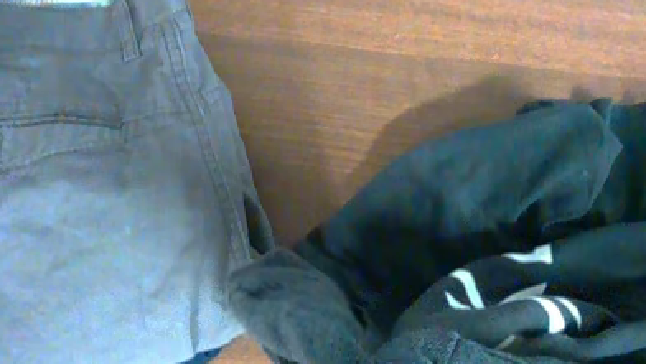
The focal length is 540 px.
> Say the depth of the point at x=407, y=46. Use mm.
437 mm.
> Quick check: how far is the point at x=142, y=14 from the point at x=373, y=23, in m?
0.181 m.
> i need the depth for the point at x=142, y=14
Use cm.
34.9 cm.
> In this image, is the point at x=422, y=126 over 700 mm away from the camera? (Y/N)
N.
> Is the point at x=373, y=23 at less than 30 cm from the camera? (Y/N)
N.
